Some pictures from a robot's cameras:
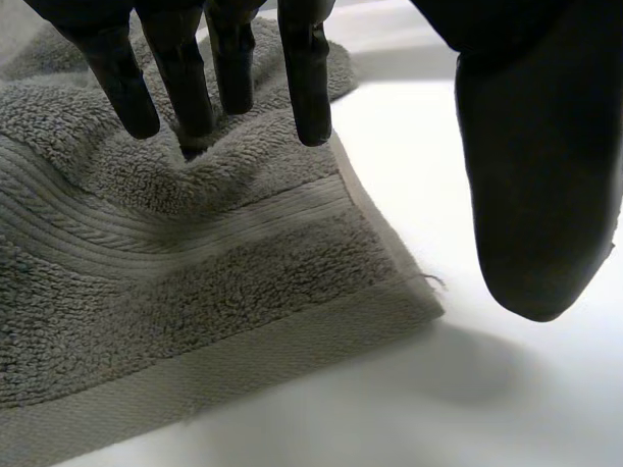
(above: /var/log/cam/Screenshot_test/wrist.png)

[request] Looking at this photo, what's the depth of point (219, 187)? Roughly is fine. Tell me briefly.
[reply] The camera sees point (219, 187) at a depth of 19 cm.
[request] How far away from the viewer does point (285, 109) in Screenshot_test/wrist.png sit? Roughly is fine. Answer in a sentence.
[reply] The z-distance from the camera to point (285, 109) in Screenshot_test/wrist.png is 23 cm.
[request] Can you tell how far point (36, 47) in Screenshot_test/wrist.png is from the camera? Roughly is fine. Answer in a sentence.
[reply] The distance from the camera to point (36, 47) in Screenshot_test/wrist.png comes out to 33 cm.
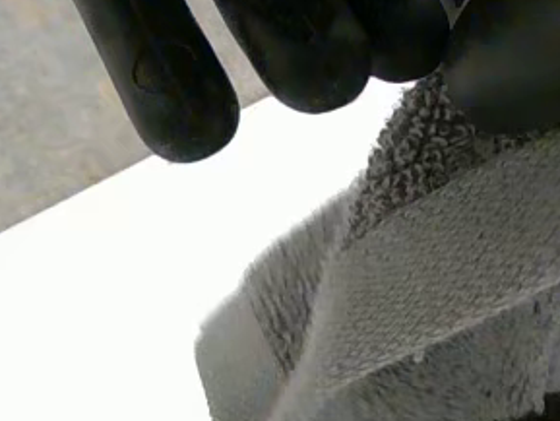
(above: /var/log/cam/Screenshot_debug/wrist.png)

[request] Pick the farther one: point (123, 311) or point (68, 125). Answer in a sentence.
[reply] Between point (123, 311) and point (68, 125), the more distant from the lens is point (68, 125).
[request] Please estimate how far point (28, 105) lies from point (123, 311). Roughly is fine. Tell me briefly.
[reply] Straight-line distance, point (28, 105) to point (123, 311): 25 cm.
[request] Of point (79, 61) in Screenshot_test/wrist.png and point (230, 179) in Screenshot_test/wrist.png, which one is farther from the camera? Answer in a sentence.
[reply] Of point (230, 179) in Screenshot_test/wrist.png and point (79, 61) in Screenshot_test/wrist.png, the one farther from the camera is point (79, 61) in Screenshot_test/wrist.png.
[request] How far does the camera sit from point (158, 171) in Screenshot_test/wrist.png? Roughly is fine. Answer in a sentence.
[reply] Along the camera's viewing axis, point (158, 171) in Screenshot_test/wrist.png is 19 cm out.
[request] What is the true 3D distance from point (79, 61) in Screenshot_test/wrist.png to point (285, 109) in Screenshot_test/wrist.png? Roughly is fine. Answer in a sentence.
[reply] The estimated distance from point (285, 109) in Screenshot_test/wrist.png to point (79, 61) in Screenshot_test/wrist.png is 21 cm.
